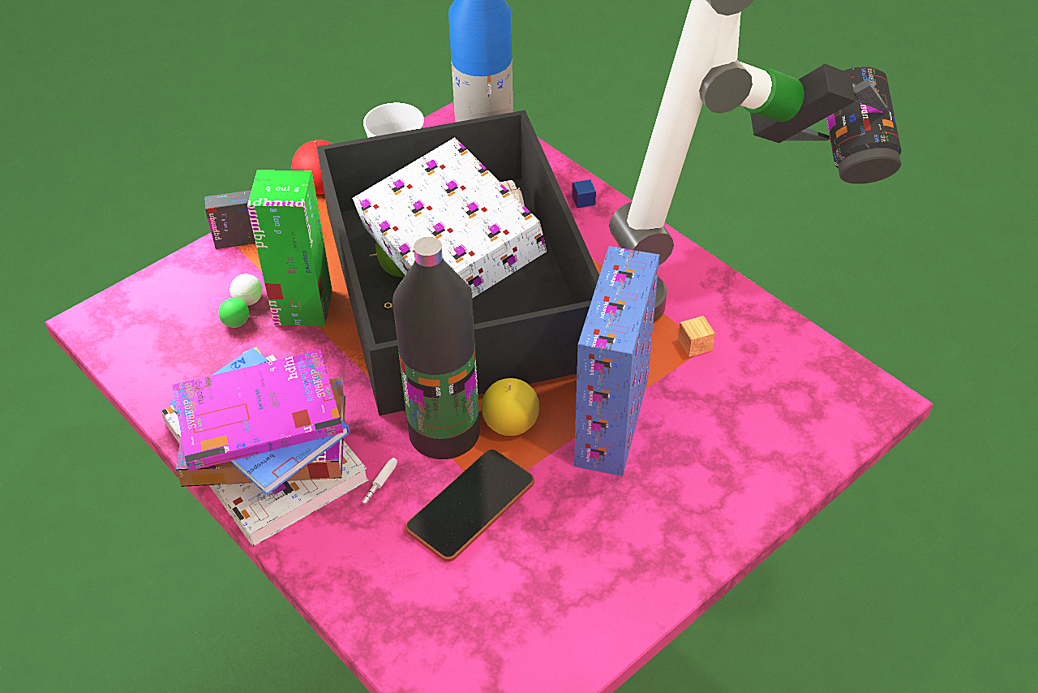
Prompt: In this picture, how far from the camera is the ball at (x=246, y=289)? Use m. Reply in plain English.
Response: Its depth is about 1.69 m.

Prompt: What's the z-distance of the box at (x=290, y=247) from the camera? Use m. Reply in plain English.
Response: Roughly 1.59 m from the viewpoint.

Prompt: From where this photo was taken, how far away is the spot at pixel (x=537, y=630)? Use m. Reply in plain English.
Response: Close to 1.38 m.

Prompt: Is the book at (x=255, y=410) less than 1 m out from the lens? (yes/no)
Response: no

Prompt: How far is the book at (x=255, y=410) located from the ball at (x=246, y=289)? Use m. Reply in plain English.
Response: roughly 0.26 m

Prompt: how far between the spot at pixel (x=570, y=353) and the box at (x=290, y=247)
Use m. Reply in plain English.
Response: roughly 0.38 m

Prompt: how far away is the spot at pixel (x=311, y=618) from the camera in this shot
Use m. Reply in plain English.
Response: The camera is 1.40 m from the spot at pixel (x=311, y=618).

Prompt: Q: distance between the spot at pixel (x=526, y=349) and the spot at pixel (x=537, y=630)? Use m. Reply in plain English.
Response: About 0.36 m apart.

